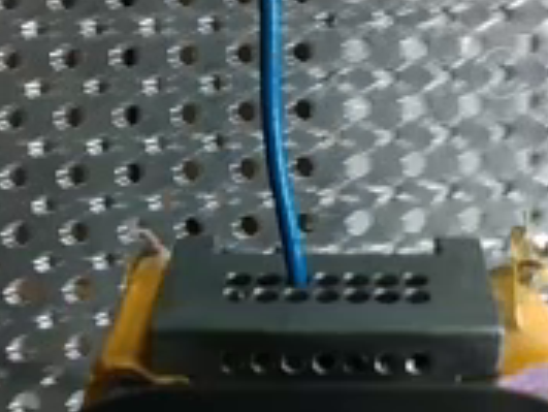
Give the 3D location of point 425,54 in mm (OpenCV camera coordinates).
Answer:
(53, -53, 323)

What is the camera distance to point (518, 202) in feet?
1.06

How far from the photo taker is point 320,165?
0.33m

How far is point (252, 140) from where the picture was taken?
32.5 centimetres

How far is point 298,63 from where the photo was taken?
32.4cm

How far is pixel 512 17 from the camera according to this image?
321 millimetres

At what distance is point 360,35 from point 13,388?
174 mm

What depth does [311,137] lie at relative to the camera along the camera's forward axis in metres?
0.33

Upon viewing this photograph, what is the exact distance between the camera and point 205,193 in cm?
32.7

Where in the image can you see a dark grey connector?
(320, 292)

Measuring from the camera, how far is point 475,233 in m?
0.33

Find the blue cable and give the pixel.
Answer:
(270, 88)

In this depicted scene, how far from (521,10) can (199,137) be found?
0.395 ft

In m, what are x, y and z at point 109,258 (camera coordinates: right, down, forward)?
(-0.058, 0.019, 0.330)

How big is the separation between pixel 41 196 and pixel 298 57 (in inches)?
4.02

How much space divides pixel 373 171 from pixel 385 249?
0.091 ft
